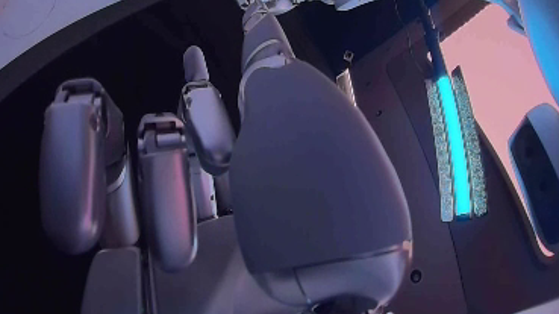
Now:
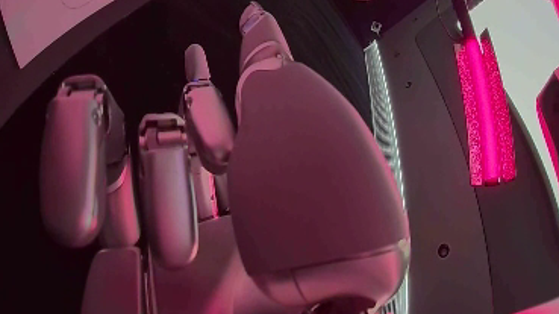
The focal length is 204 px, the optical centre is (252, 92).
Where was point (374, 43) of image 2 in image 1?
[347, 71]
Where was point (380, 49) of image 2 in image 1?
[352, 77]
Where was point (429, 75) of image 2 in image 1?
[399, 104]
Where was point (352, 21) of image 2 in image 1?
[324, 49]
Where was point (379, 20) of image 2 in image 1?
[351, 49]
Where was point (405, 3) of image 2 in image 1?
[377, 34]
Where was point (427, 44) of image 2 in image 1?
[398, 74]
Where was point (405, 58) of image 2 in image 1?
[376, 87]
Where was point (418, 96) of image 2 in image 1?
[389, 125]
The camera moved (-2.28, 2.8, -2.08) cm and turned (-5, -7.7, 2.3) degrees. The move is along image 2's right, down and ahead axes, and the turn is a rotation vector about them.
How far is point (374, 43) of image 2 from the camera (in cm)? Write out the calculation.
In image 1: (347, 71)
Lens distortion: too large to triangulate
Estimated depth ≈ 251.4 cm
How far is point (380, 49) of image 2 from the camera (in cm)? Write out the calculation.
In image 1: (352, 77)
Lens distortion: too large to triangulate
Estimated depth ≈ 234.2 cm
